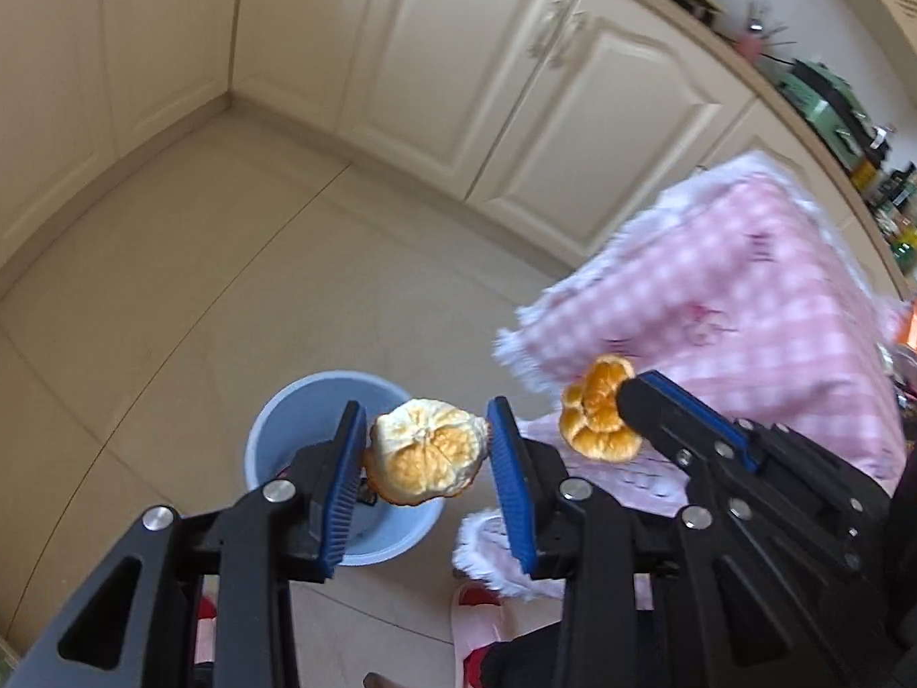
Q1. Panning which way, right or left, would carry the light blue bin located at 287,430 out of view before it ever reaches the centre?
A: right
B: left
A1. A

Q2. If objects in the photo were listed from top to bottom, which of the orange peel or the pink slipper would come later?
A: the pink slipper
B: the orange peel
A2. A

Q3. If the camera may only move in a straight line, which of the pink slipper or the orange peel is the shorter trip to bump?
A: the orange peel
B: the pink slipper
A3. A

